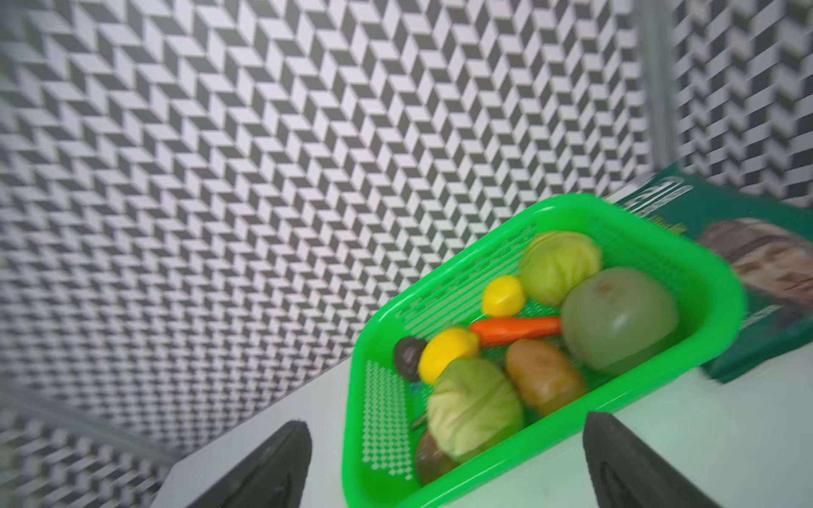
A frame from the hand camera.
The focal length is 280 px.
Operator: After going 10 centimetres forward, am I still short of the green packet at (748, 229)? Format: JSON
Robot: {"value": true}
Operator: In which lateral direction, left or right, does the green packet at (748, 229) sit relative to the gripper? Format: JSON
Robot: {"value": "right"}
